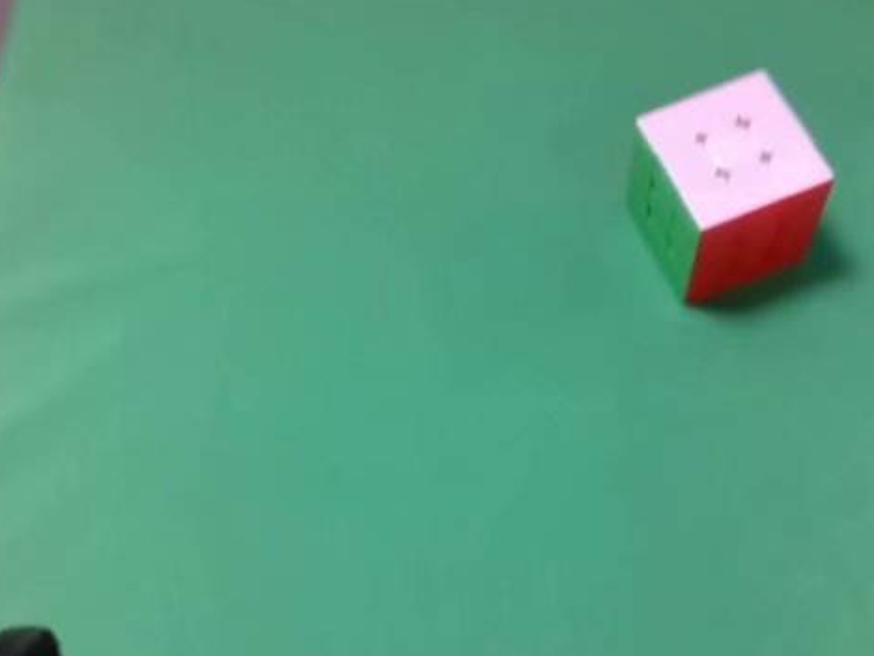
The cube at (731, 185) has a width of 7.4 centimetres.
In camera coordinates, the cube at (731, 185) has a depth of 41.2 centimetres.
